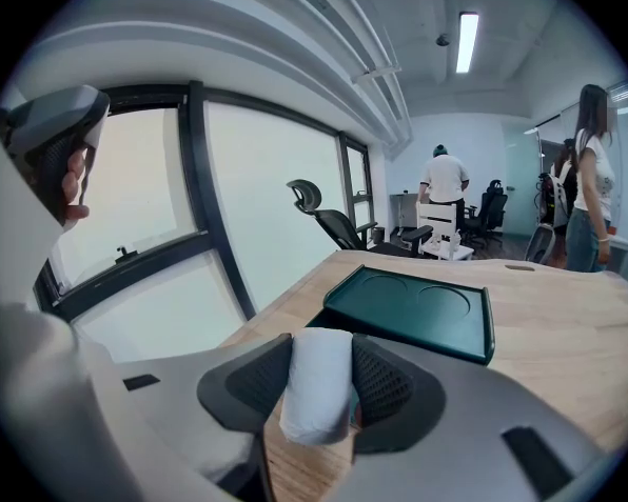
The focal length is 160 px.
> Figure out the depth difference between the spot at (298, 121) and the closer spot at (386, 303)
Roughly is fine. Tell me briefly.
The spot at (298, 121) is 93 centimeters farther back.
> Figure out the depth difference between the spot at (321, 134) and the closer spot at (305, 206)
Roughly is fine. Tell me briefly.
The spot at (321, 134) is 62 centimeters farther back.
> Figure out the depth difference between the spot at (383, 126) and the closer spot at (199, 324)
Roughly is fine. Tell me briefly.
The spot at (383, 126) is 116 centimeters farther back.
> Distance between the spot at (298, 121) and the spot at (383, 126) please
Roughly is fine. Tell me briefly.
About 156 centimeters.
